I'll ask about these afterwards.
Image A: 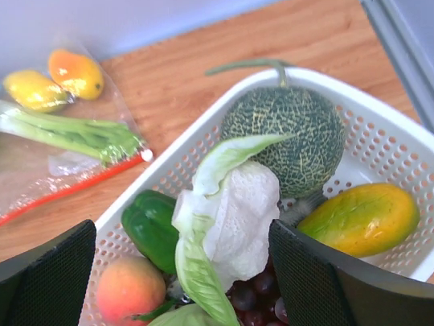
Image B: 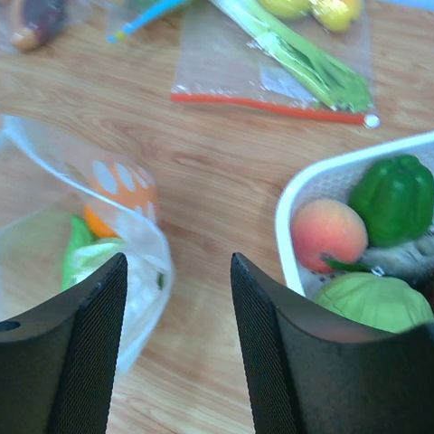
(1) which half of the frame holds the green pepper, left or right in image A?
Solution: left
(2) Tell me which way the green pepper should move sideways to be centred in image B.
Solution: left
